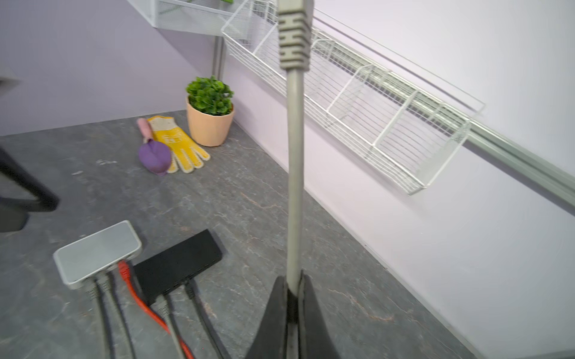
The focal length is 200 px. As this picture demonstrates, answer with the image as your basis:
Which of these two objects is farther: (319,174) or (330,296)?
(319,174)

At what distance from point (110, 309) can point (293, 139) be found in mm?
450

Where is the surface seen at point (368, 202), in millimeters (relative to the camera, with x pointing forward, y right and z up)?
(590, 227, -81)

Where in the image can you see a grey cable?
(293,173)

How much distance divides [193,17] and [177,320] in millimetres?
603

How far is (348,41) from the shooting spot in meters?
0.481

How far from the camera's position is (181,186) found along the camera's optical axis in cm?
52.5

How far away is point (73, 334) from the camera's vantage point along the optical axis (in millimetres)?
298

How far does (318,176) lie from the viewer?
0.667m

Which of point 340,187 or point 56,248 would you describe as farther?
point 340,187

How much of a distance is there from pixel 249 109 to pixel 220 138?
0.185 metres

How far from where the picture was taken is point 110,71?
0.566 meters

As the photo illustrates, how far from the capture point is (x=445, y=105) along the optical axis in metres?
0.398

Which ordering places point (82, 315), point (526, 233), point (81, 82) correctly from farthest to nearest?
1. point (81, 82)
2. point (526, 233)
3. point (82, 315)

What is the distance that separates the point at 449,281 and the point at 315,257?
0.349 m

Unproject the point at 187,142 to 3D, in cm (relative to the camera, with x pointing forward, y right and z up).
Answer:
(62.8, -32.3, 8.8)

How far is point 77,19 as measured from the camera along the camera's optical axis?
470 mm

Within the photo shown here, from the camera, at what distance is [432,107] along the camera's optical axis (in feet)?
1.339
